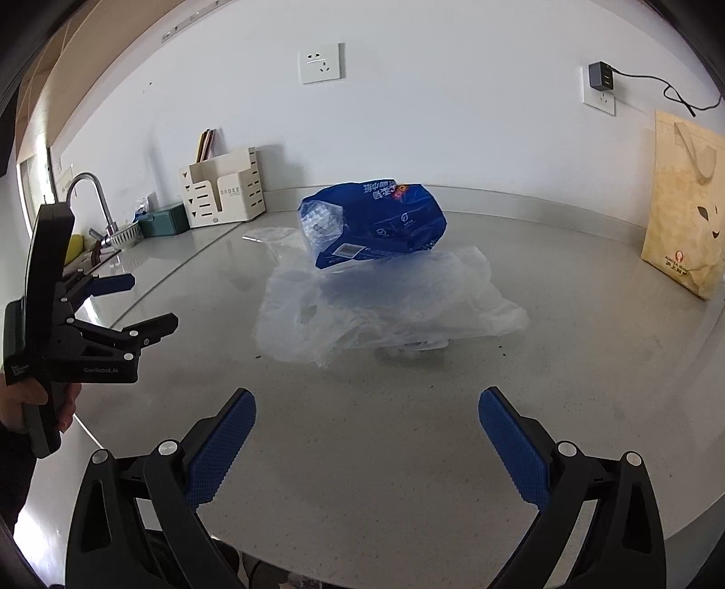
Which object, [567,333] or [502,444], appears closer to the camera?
[502,444]

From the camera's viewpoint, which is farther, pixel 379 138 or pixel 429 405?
pixel 379 138

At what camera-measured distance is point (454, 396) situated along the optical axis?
0.180 metres

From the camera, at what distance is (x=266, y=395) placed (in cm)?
18.9

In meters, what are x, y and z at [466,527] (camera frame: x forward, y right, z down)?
(0.107, 0.054, 0.114)

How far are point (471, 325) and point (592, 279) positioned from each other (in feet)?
0.816

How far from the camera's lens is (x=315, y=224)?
0.271m

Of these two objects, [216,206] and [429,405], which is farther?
[216,206]

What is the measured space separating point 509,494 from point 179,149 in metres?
0.939

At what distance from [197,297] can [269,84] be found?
0.499 meters

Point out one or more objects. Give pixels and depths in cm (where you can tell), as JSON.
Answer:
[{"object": "tan paper bag", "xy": [684, 208]}, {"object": "package", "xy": [376, 224], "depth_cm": 30.6}]

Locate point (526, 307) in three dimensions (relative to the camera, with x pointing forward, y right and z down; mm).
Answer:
(255, 168, -4)

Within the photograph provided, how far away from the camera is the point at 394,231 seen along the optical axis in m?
0.308

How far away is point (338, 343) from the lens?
0.229 m

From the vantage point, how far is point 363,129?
0.477 metres

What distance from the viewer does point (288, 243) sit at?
1.369 feet

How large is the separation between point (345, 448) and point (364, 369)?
6.6 centimetres

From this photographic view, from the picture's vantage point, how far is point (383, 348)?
0.729 feet
